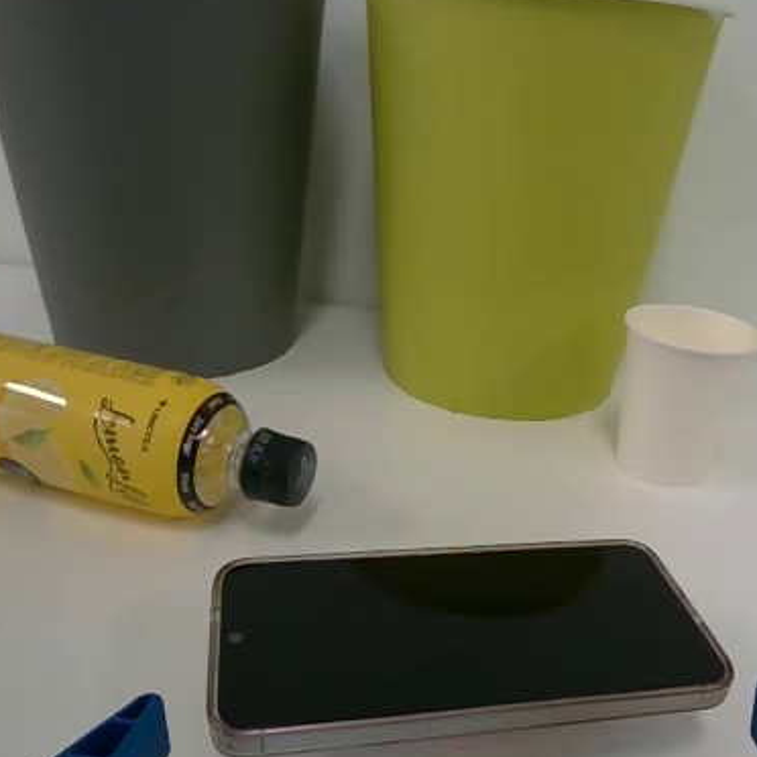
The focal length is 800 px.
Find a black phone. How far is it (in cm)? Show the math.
Position in the image: (281, 654)
Endpoints: (210, 660), (703, 622)
Apparent span = sqrt((703 - 210)**2 + (660 - 622)**2) = 494 px
Real span ~ 16.3 cm
Depth = focal length * real span / apparent span = 800 * 16.3 / 494 = 26.4 cm
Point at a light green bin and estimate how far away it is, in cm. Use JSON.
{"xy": [523, 176], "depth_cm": 40.4}
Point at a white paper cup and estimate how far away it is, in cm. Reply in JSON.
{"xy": [682, 383], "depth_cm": 39.5}
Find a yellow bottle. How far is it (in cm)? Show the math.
Position in the image: (119, 432)
Endpoints: (122, 506), (152, 369)
Apparent span = sqrt((152 - 122)**2 + (506 - 369)**2) = 140 px
Real span ~ 6.1 cm
Depth = focal length * real span / apparent span = 800 * 6.1 / 140 = 34.9 cm
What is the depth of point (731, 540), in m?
0.39
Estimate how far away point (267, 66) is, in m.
0.42
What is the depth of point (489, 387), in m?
0.48
